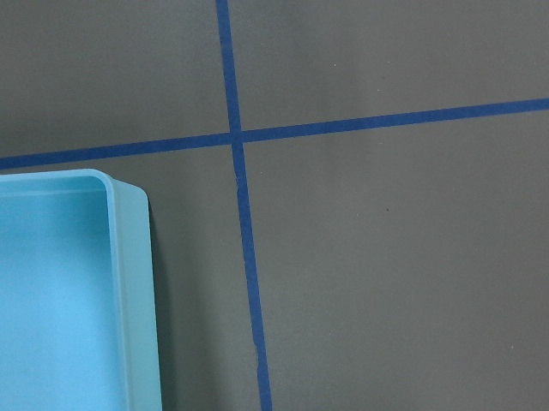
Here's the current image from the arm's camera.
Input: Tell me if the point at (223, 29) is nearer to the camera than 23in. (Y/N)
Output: Y
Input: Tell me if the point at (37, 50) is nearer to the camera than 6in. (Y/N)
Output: N
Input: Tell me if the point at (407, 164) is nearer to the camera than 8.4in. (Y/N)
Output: N
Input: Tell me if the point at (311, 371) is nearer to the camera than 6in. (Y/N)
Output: N
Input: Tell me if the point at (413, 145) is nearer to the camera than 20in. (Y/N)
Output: Y
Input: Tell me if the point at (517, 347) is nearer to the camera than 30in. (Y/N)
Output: Y
